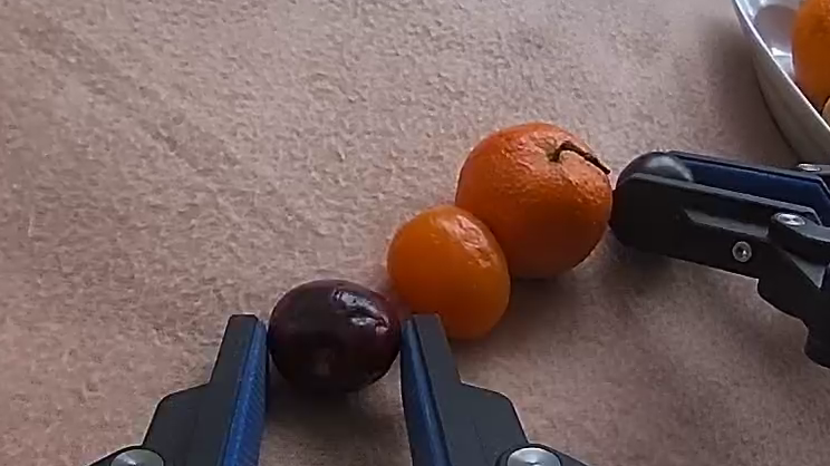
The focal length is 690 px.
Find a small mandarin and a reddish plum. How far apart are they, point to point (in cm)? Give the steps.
Small mandarin: at (450, 272), depth ≈ 13.5 cm
Reddish plum: at (333, 339), depth ≈ 11.8 cm
Gap in the image plane ≈ 2.5 cm
Depth gap = 13.5 - 11.8 = 1.7 cm
Straight-line distance = √(gap in the image plane² + depth gap²) = √(2.5² + 1.7²) = 3.0 cm
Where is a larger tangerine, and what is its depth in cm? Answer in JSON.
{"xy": [533, 200], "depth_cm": 14.3}
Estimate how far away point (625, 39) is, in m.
0.24
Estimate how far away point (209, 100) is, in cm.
16.5
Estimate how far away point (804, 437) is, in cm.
14.4
